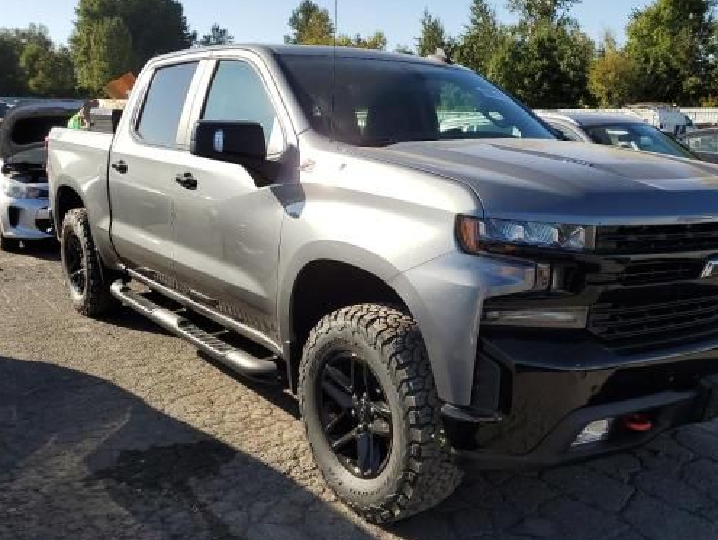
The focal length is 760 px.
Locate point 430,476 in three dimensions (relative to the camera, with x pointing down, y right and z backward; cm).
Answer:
(74, 25, -269)

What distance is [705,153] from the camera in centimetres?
1105

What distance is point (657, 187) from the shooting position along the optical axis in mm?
2629

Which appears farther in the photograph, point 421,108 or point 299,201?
point 421,108

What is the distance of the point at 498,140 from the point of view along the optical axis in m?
3.59

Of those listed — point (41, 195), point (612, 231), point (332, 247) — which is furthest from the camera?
point (41, 195)

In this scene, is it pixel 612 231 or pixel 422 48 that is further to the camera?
pixel 422 48

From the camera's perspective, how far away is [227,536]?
2913 mm

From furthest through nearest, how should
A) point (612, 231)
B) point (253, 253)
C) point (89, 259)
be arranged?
point (89, 259) → point (253, 253) → point (612, 231)

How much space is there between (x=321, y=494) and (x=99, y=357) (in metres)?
2.40

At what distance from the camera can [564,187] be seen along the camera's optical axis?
255 centimetres

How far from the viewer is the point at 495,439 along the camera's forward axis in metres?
2.46

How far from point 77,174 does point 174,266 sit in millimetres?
1730

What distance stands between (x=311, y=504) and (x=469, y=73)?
8.72 ft

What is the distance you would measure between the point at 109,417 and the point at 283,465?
1.11 meters

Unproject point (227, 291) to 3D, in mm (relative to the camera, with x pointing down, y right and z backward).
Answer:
(104, -646, -3768)

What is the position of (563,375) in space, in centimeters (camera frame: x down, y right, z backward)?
(33, 64, -235)

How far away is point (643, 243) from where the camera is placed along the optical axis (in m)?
2.48

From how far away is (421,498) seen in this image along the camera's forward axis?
108 inches

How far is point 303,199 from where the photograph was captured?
317cm

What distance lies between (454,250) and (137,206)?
2719 millimetres

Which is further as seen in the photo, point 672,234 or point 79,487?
point 79,487

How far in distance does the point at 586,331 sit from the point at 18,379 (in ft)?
11.7
